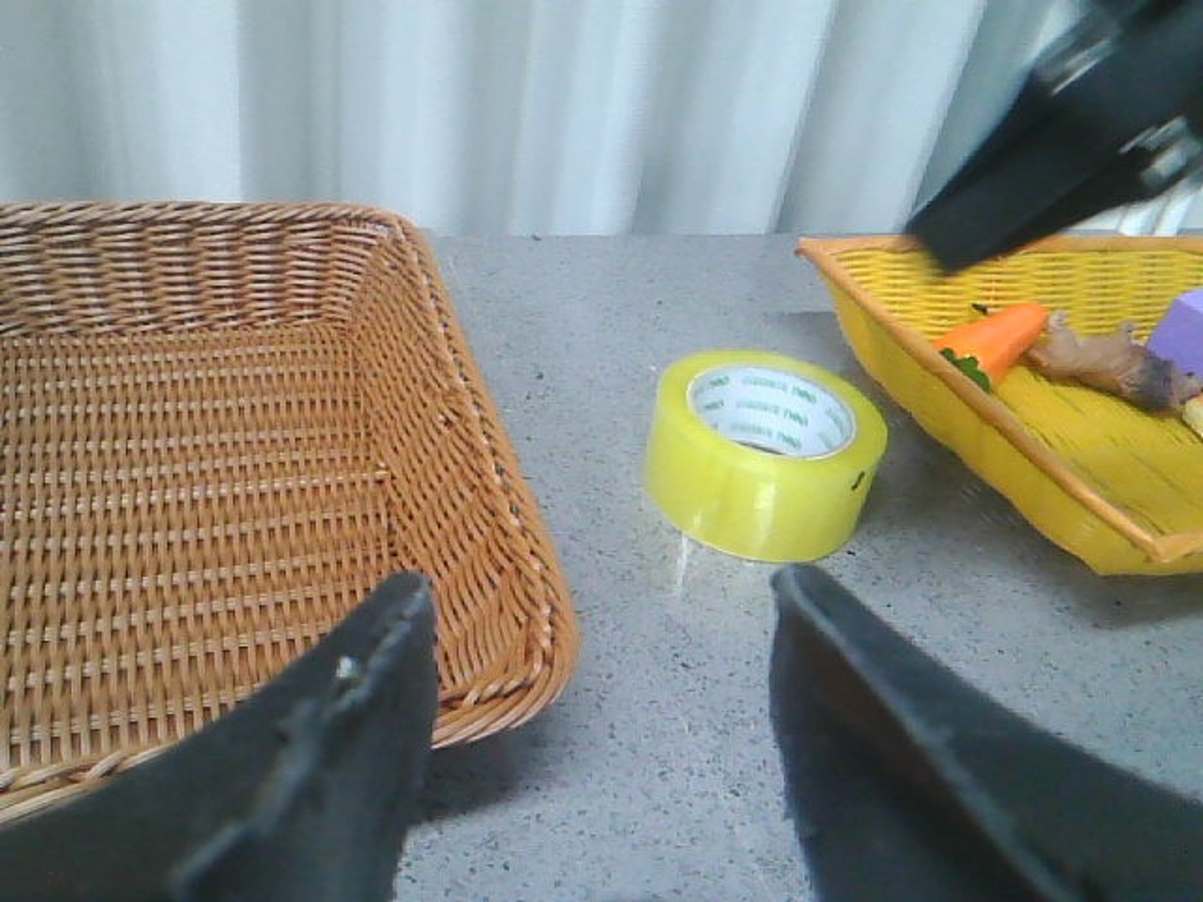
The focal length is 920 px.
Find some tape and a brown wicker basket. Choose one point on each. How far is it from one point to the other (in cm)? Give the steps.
Tape: pixel (754, 474), depth ~ 40.1 cm
Brown wicker basket: pixel (249, 418), depth ~ 42.0 cm
Offset in the image plane ~ 22.7 cm
Depth offset = 42.0 - 40.1 = 1.9 cm
Straight-line distance = sqrt(offset in the image plane**2 + depth offset**2) = sqrt(22.7**2 + 1.9**2) = 22.8 cm
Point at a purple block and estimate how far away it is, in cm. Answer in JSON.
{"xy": [1175, 339], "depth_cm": 59.7}
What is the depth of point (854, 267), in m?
0.576
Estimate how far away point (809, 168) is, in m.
0.765
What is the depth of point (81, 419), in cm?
40.2
